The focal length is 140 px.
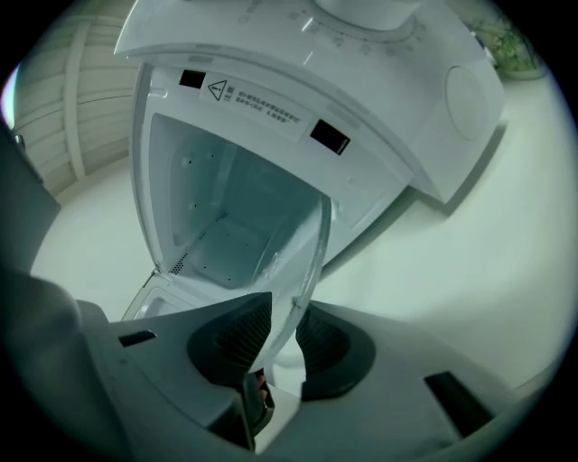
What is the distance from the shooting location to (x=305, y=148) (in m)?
0.076

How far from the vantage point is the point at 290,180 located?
0.338 m

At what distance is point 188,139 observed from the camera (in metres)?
0.131

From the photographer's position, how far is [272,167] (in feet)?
1.065

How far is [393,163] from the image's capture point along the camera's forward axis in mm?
63

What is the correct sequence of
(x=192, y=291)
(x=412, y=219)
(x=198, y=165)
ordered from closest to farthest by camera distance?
(x=412, y=219) < (x=198, y=165) < (x=192, y=291)

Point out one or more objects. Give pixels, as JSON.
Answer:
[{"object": "warning triangle", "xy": [218, 89]}, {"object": "dial", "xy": [361, 12]}]

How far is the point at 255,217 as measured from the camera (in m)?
0.424

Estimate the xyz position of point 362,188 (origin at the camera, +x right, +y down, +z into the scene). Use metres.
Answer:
(0.051, -0.028, 0.084)

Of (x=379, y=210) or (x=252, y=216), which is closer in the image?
(x=379, y=210)

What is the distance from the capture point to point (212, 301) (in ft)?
0.799

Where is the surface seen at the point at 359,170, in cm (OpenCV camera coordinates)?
(4.6, -3.7, 7.7)

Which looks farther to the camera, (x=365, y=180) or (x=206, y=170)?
(x=206, y=170)

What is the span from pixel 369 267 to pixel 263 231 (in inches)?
14.70

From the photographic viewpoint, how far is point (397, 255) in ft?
0.292

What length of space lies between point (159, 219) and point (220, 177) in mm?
204

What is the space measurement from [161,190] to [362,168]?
0.683 feet

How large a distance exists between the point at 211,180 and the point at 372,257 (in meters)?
0.337
